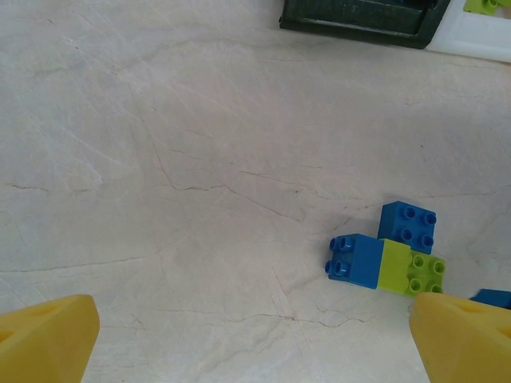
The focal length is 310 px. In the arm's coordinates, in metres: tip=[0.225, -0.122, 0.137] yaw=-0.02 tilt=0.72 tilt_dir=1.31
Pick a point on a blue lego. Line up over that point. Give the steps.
Blue lego: pixel (497, 298)
Going straight down, the gripper lands at: (215, 288)
Offset right in the picture ≈ 0.152 m
Offset up in the picture ≈ -0.006 m
Picture right, in the arm's axes = (cos(yaw), sin(yaw)) = (cos(-0.02), sin(-0.02)) = (1.000, -0.020)
Picture up, in the arm's axes = (-sin(yaw), cos(yaw)) = (0.020, 1.000)
Move = offset right × picture right + offset up × picture up = 0.152 × (1.000, -0.020) + (-0.006) × (0.020, 1.000) = (0.152, -0.009) m
Target = tip + move = (0.225, -0.122) + (0.152, -0.009) = (0.377, -0.131) m
Length of the move = √(0.152² + (-0.009)²) = 0.152 m
Lined up to begin with (within 0.02 m)? 0.152 ≥ 0.02, so no
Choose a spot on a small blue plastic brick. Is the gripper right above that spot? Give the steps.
Small blue plastic brick: pixel (407, 223)
Going straight down, the gripper lands at: (215, 288)
Offset right in the picture ≈ 0.132 m
Offset up in the picture ≈ 0.042 m
Picture right, in the arm's axes = (cos(yaw), sin(yaw)) = (cos(-0.02), sin(-0.02)) = (1.000, -0.020)
Picture up, in the arm's axes = (-sin(yaw), cos(yaw)) = (0.020, 1.000)
Move = offset right × picture right + offset up × picture up = 0.132 × (1.000, -0.020) + 0.042 × (0.020, 1.000) = (0.133, 0.039) m
Target = tip + move = (0.225, -0.122) + (0.133, 0.039) = (0.358, -0.083) m
Length of the move = √(0.133² + 0.039²) = 0.139 m
Lined up (within 0.02 m)? 0.139 ≥ 0.02, so no
